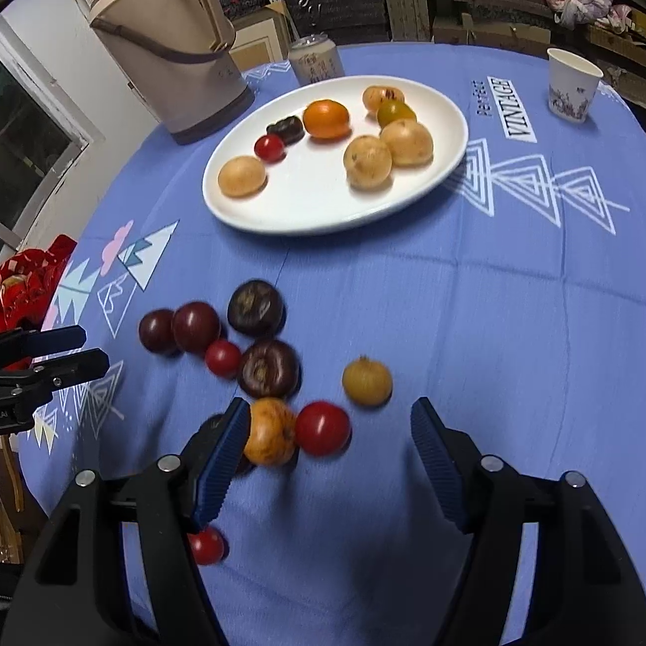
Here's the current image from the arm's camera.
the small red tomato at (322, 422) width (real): 3 centimetres
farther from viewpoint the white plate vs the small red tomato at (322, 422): The white plate
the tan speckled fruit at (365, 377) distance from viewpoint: 16 centimetres
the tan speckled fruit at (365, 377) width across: 3 centimetres
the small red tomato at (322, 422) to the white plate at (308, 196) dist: 19 centimetres
